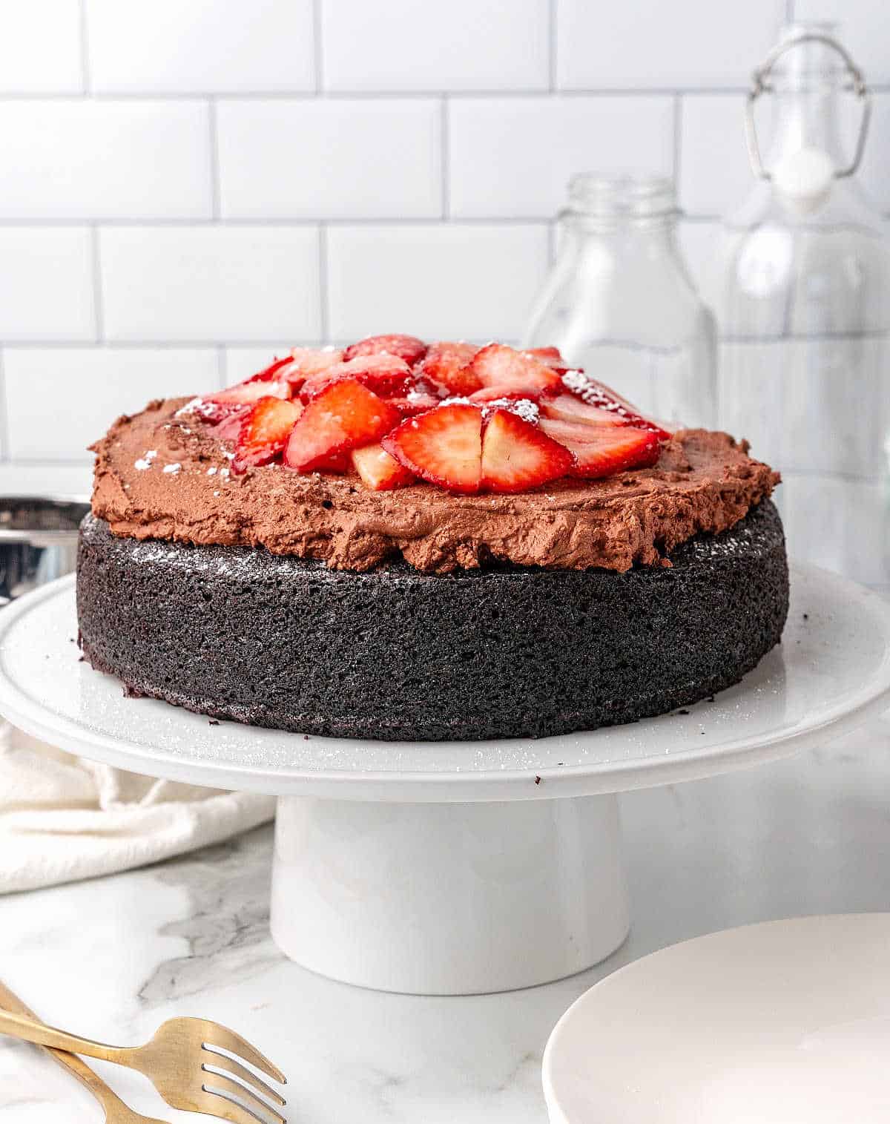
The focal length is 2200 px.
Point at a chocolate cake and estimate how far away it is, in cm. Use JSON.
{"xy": [426, 551], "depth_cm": 67.2}
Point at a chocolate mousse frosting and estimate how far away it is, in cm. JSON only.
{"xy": [418, 516], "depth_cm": 67.2}
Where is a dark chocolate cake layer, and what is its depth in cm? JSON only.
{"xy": [426, 635], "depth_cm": 67.6}
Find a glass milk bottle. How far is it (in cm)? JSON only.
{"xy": [628, 300], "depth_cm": 104.7}
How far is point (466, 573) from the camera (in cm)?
67.6
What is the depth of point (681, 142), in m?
1.131
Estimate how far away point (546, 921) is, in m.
0.727
